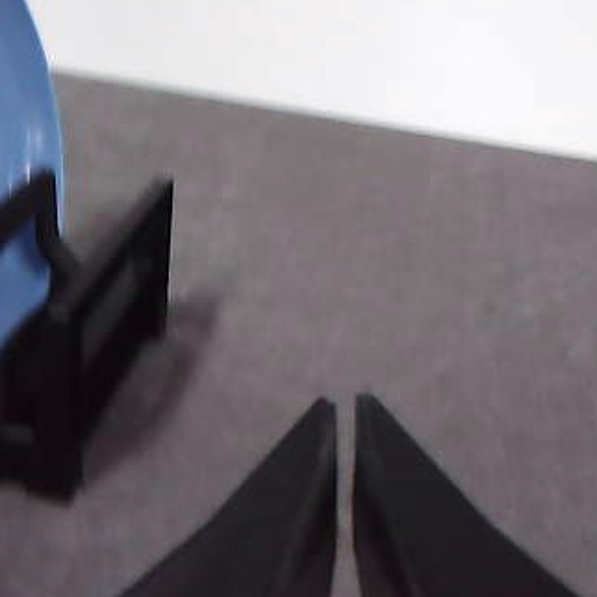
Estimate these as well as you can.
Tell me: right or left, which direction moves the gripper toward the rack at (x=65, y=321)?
left

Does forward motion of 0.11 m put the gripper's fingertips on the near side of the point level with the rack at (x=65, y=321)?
yep

